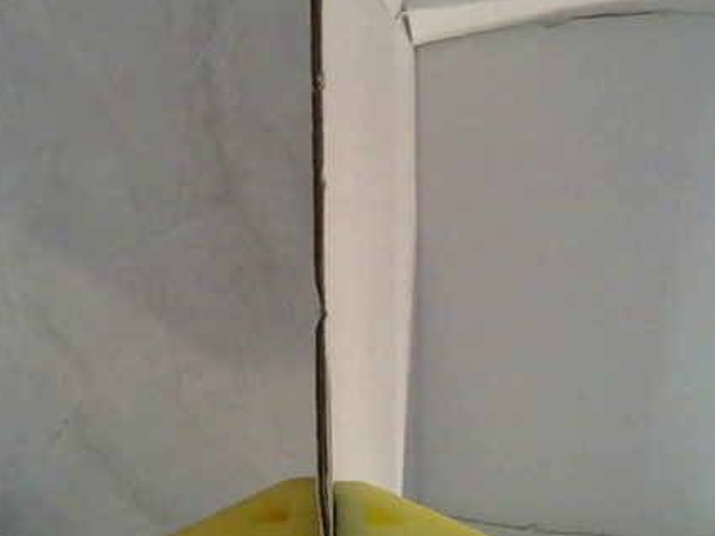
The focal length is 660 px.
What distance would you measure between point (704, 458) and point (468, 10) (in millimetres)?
188

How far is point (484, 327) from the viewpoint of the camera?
0.254 metres

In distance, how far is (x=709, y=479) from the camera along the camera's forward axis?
0.260 m

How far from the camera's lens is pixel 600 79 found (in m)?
0.229

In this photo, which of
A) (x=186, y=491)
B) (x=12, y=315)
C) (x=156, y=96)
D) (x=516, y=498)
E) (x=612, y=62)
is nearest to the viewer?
(x=612, y=62)

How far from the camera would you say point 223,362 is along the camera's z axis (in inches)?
11.26

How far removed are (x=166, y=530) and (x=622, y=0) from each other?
30.2 centimetres

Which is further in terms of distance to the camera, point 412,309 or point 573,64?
point 412,309

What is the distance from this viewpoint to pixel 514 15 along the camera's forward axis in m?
0.219

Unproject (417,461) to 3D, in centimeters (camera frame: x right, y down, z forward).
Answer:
(2.5, 8.0, 27.5)

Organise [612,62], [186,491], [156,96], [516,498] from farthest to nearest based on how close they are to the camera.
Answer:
[186,491] → [516,498] → [156,96] → [612,62]

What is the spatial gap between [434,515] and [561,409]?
0.193 metres

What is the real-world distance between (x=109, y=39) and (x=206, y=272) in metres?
0.098

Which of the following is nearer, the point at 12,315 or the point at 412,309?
the point at 412,309

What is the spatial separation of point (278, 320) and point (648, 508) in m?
0.165

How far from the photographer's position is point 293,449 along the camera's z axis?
297mm

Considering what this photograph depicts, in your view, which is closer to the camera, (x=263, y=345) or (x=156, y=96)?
(x=156, y=96)

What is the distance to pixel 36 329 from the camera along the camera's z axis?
294 mm

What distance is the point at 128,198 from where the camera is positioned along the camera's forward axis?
26.6 cm

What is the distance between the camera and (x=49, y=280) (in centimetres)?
28.4

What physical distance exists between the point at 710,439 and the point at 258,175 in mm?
200

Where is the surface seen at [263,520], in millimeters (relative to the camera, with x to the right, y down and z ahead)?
(-11, 30, 78)

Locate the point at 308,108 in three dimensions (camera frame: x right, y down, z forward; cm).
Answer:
(-1.8, -5.9, 24.4)
